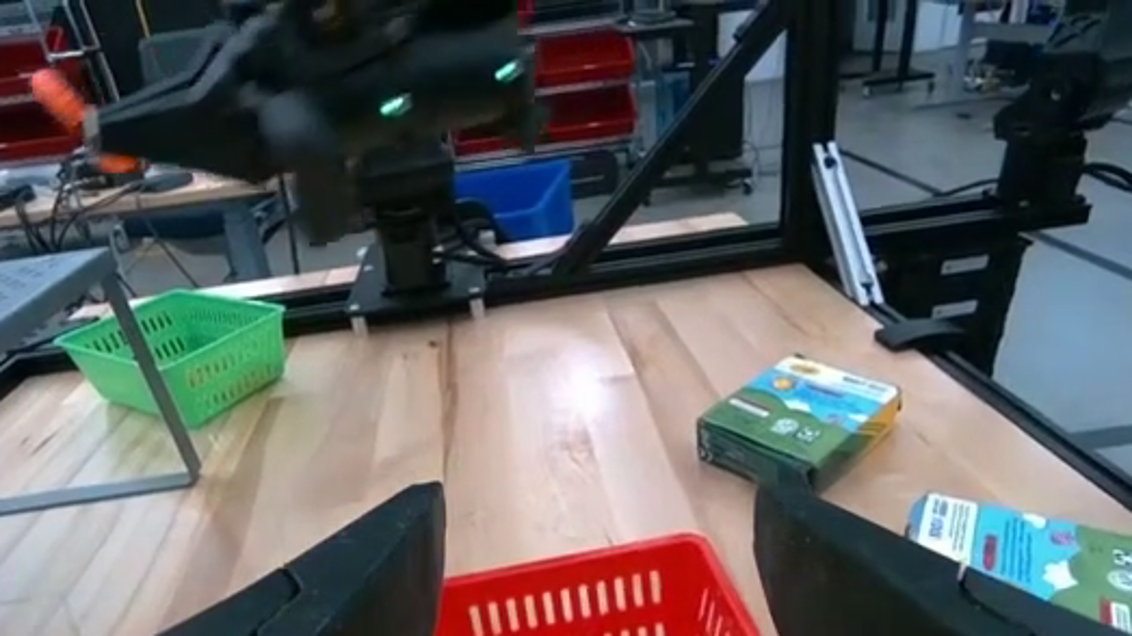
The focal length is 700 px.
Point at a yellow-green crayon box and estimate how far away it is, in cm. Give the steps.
Pixel: (806, 418)
Edges: (720, 400), (867, 447)
Apparent span = √((867 − 720)² + (447 − 400)²) = 154 px
Real span ≈ 8.2 cm
Depth = focal length × real span ÷ apparent span = 700 × 8.2 ÷ 154 = 37.3 cm
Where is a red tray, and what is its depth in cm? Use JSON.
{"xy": [633, 606], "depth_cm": 27.6}
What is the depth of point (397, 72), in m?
0.331
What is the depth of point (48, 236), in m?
1.697
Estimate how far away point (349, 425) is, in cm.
49.3
